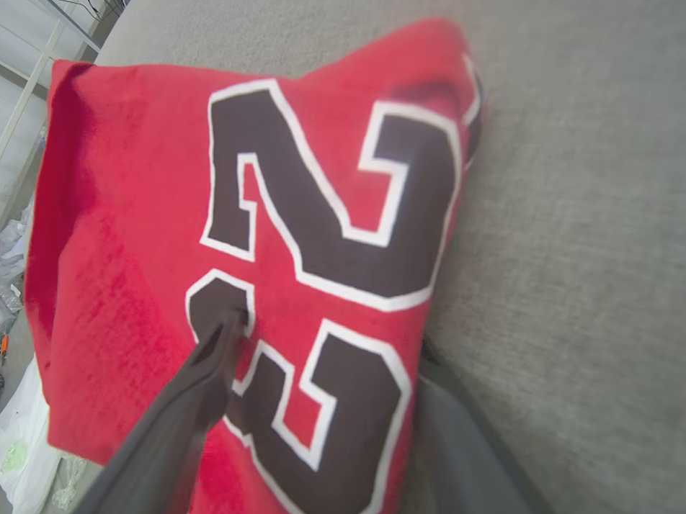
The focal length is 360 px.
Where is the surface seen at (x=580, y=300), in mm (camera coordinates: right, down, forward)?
(47, 9, 74)

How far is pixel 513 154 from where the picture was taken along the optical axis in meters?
0.089

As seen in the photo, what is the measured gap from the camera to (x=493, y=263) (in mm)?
85

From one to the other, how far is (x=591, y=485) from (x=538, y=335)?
27 millimetres

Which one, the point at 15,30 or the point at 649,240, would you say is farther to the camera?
the point at 15,30

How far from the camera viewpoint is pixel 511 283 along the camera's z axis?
0.081 meters

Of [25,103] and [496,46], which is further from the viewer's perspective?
[25,103]

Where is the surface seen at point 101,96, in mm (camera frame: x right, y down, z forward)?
(-102, -69, 140)

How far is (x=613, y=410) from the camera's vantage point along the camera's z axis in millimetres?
67

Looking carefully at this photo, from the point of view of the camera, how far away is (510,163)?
0.089 m

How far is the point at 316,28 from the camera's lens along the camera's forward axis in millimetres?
155

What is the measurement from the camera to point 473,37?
0.352 ft

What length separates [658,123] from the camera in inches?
2.96

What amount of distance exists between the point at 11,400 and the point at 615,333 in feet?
5.086

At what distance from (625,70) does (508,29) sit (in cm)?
3.4

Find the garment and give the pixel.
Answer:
(137, 214)

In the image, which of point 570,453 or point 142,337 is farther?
point 142,337
